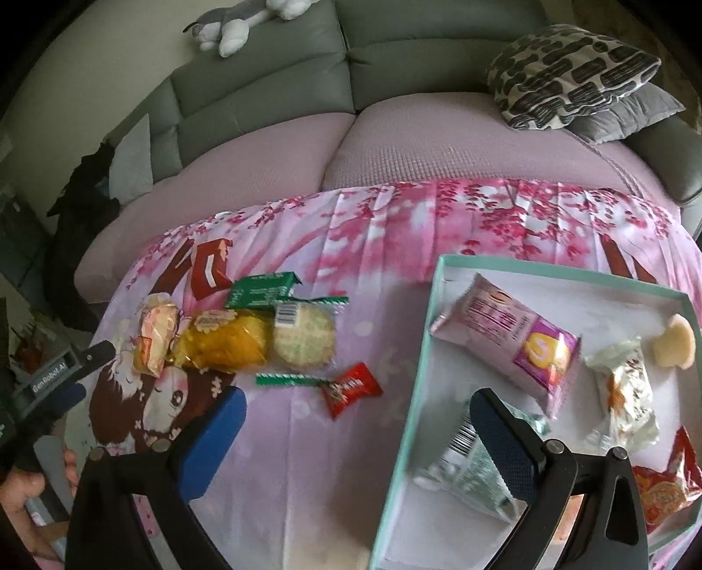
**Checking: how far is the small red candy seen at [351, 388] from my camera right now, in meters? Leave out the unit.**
0.181

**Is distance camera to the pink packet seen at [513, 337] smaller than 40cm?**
Yes

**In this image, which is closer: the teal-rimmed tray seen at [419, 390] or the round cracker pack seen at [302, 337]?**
teal-rimmed tray

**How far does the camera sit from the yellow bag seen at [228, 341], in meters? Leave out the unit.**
0.198

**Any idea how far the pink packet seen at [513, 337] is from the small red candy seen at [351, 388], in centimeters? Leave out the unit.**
11.3

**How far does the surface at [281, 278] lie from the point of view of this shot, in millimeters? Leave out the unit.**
246

